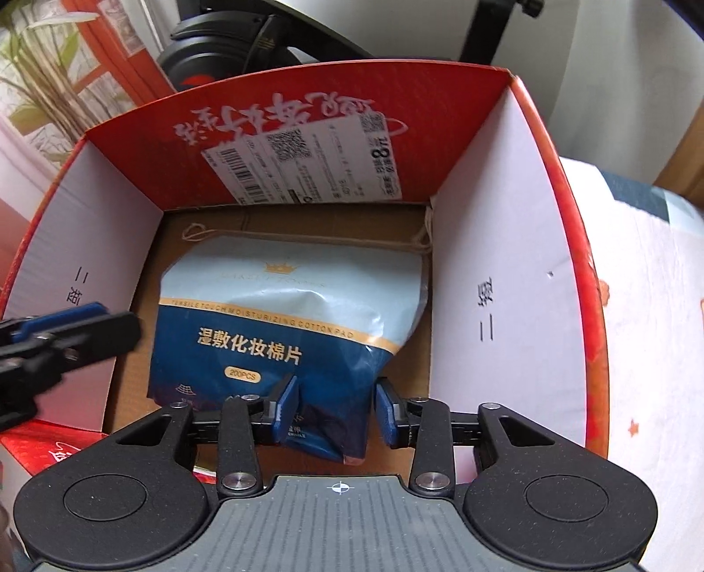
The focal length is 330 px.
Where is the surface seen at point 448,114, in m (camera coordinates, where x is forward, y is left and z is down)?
(0.154, -0.061, -0.108)

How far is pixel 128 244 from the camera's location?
0.23m

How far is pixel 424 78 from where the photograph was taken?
0.14 m

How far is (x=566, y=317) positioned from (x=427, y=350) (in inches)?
4.37

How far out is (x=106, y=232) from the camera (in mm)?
211

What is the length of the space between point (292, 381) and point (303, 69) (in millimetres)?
159

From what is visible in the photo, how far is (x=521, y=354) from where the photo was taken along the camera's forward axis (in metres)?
0.11

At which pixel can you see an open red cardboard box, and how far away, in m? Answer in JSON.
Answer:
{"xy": [519, 247], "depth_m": 0.121}

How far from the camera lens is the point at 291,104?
16.2cm

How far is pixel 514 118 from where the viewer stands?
0.404 feet

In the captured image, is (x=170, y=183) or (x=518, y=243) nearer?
(x=518, y=243)

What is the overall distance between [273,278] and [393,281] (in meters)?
0.07

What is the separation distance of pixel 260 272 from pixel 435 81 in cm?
14.7

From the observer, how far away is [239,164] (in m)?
0.21

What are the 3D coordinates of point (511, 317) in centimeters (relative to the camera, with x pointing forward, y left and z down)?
(12.1, -7.1, 0.4)

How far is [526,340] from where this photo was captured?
0.357 ft

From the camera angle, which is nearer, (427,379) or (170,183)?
(427,379)
